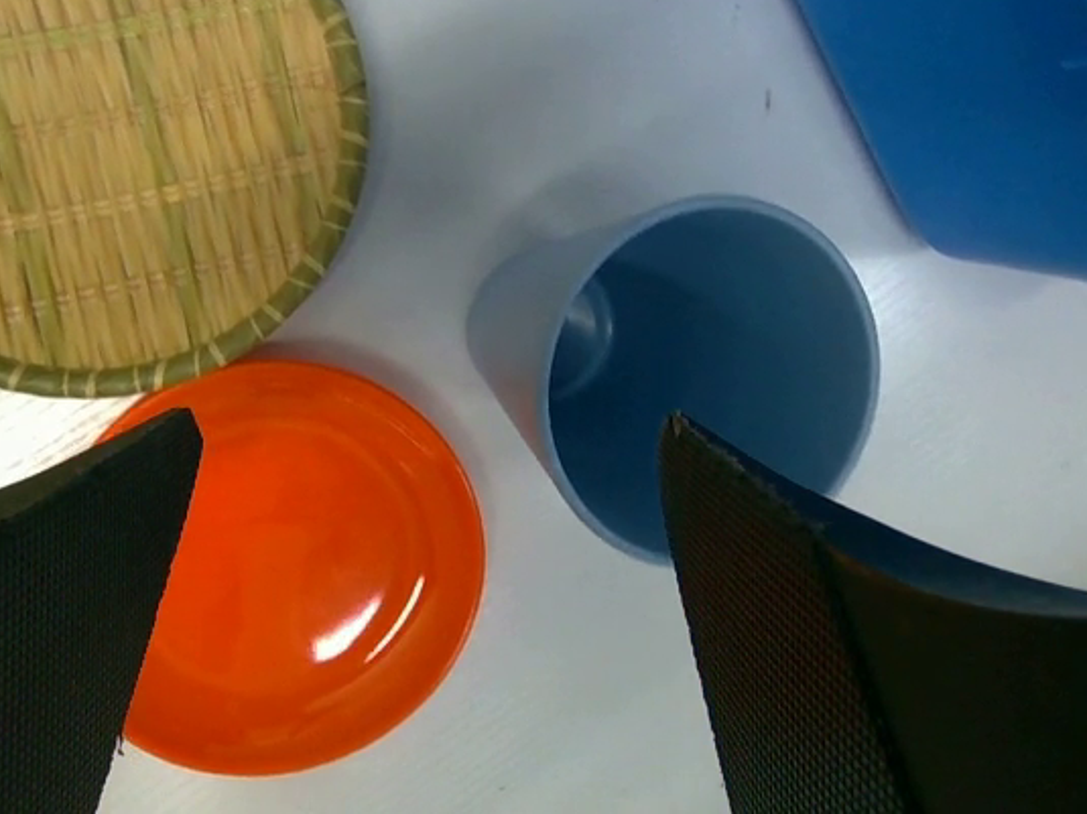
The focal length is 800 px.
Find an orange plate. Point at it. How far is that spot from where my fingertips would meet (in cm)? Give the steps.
Where the fingertips would meet: pixel (422, 423), depth ~ 14.9 cm
Orange plate: pixel (313, 591), depth ~ 29.1 cm
Ahead = object depth - fingertip depth = 29.1 - 14.9 = 14.2 cm
Right of the fingertips ~ -4.5 cm
Down from the fingertips ~ 7.7 cm
Total distance = sqrt(ahead**2 + right**2 + down**2) = sqrt(14.2**2 + (-4.5)**2 + 7.7**2) = 16.8 cm
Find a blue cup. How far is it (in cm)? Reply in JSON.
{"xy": [710, 370], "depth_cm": 24.7}
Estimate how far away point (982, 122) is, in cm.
24.5
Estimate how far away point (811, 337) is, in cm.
20.4
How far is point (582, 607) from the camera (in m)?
0.322
